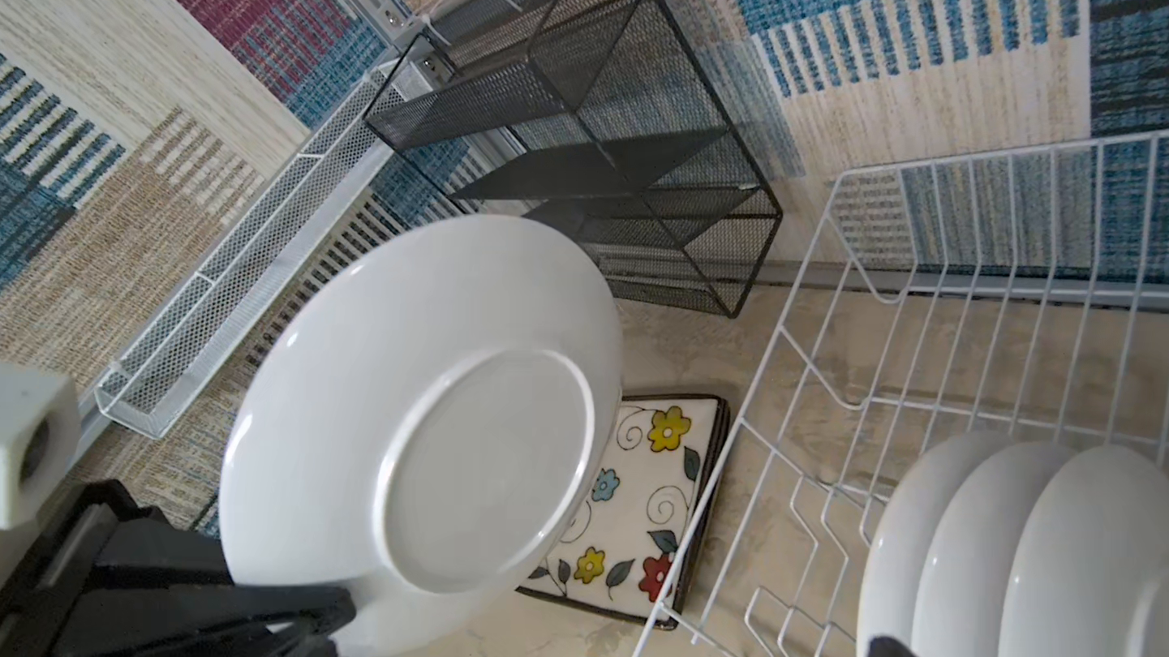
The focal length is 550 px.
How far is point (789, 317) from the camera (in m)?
0.604
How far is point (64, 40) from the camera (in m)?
0.509
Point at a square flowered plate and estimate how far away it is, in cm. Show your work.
Position in the image: (602, 569)
Opposite edges: (580, 607), (686, 394)
Size in pixels = √((686 - 580)² + (607 - 394)²) = 238 px
Actual size ≈ 22.4 cm
Depth = focal length · actual size / size in pixels = 550 · 22.4 / 238 = 51.8 cm
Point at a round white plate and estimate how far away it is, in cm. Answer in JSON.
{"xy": [434, 394], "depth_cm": 20.6}
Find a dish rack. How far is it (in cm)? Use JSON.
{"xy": [1137, 293], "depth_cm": 40.7}
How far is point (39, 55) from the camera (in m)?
0.501
